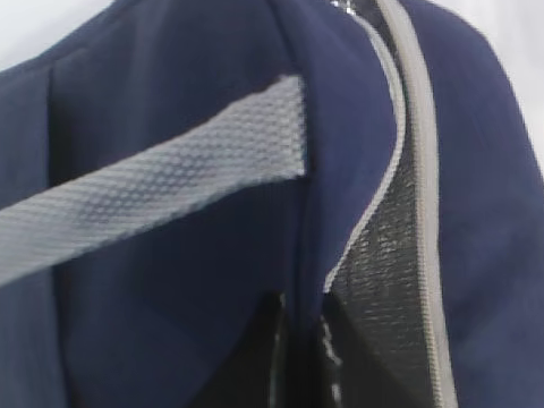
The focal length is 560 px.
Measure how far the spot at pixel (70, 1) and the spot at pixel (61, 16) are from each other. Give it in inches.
roughly 0.5 in

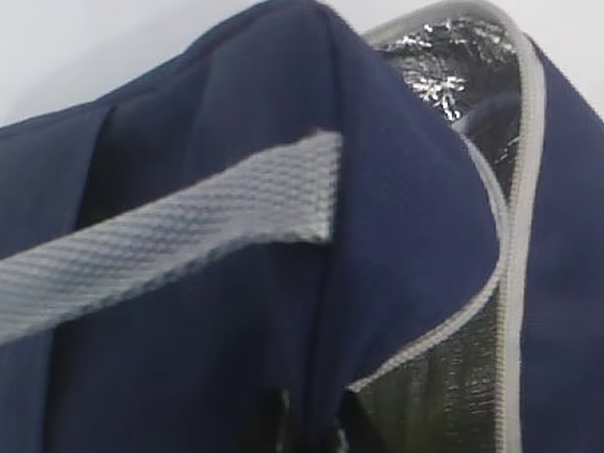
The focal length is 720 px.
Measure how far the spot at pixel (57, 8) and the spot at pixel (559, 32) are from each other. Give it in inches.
roughly 13.6 in

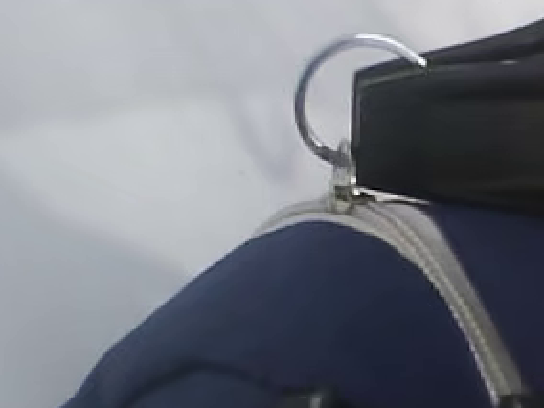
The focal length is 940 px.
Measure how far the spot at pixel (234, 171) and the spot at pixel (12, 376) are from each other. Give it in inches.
roughly 4.6 in

